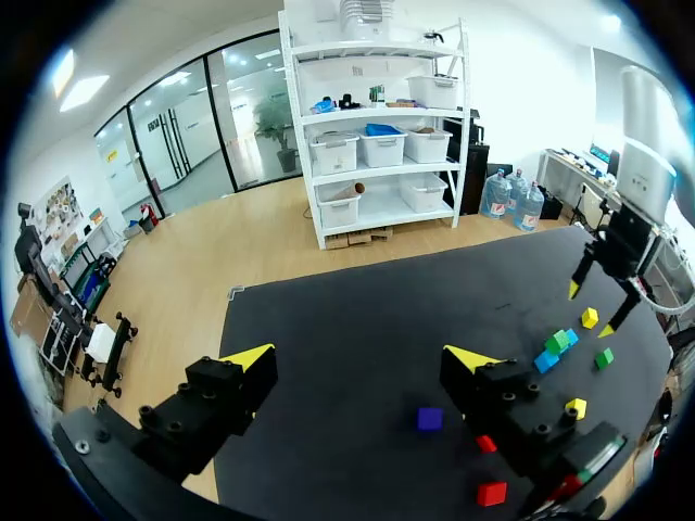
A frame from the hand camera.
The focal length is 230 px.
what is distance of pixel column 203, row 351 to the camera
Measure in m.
1.10m

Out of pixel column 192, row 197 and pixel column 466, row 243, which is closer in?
Pixel column 466, row 243

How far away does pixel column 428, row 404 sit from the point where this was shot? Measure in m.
0.27m

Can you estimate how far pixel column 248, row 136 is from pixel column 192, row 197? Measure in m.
1.29m

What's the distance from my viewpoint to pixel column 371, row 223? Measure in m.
1.65m

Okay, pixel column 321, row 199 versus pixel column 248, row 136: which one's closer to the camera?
Pixel column 321, row 199

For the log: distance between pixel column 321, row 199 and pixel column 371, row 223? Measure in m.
0.40m

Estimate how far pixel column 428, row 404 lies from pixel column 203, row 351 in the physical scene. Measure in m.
1.38m

